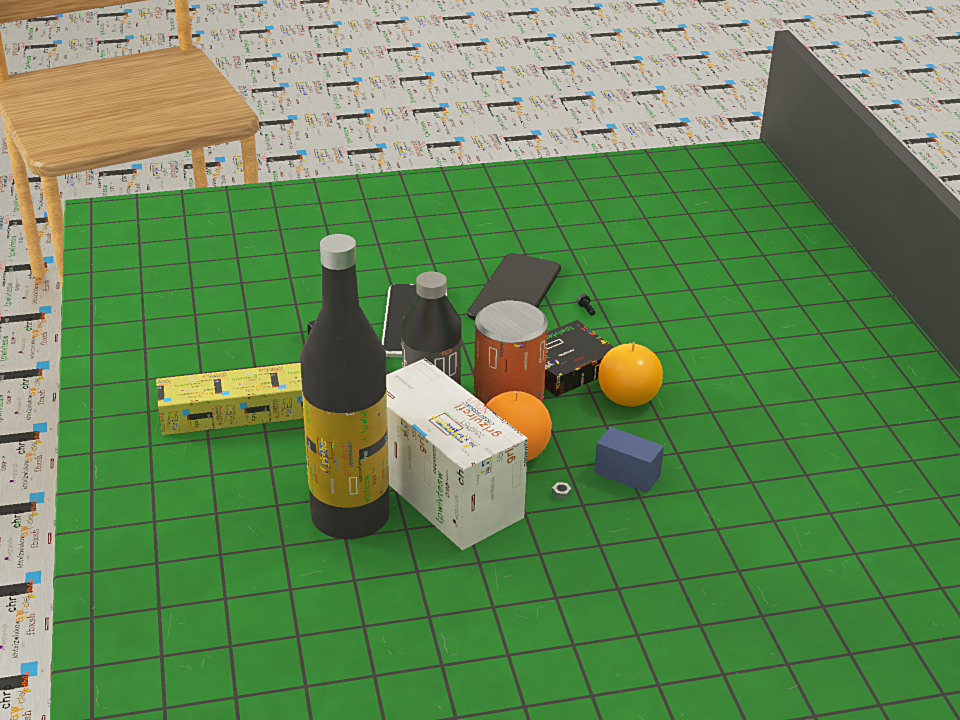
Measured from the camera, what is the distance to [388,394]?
1.36m

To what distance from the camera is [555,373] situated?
1520 millimetres

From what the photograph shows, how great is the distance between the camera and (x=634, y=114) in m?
3.82

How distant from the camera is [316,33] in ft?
13.87

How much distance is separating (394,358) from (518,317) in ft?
0.62

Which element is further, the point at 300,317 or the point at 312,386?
the point at 300,317

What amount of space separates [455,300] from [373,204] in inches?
9.88

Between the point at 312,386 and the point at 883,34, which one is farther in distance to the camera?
the point at 883,34

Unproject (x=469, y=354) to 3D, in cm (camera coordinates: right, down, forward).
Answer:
(-1.2, -0.6, 159.2)

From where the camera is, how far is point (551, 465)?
1437 mm

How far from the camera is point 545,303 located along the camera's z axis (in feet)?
5.51

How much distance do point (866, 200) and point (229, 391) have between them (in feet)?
2.67

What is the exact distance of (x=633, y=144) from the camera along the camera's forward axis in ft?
12.07

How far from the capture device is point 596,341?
1570mm

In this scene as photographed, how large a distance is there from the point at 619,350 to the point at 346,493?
353 millimetres

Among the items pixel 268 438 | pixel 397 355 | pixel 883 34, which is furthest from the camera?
pixel 883 34

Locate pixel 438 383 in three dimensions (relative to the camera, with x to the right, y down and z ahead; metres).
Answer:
(-0.040, 0.023, 1.380)

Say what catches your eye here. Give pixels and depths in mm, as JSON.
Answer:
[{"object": "block", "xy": [628, 459], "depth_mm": 1395}, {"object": "bottle", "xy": [345, 405], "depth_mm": 1252}]
